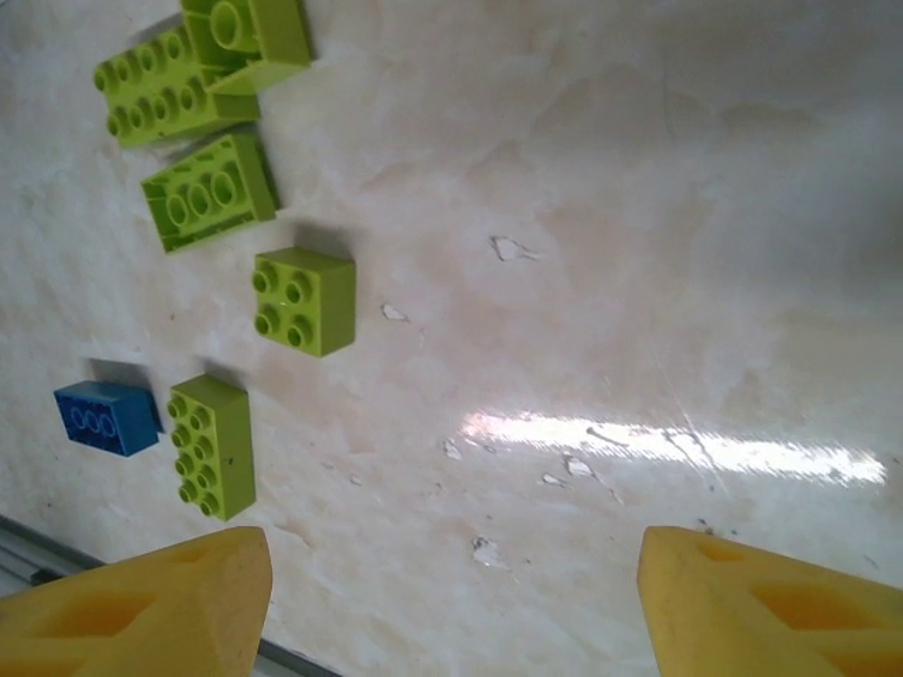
Query: State whether the lime green bricks appears left or right of the gripper.
Result: Left, no doubt.
